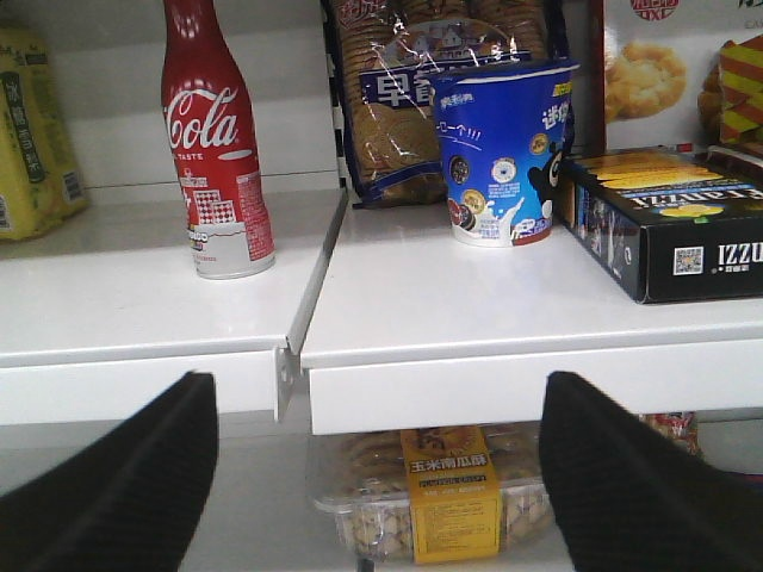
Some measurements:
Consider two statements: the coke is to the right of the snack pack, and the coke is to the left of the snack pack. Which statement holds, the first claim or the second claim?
the second claim
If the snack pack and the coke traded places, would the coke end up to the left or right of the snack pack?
right
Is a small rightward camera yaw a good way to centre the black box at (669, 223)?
yes
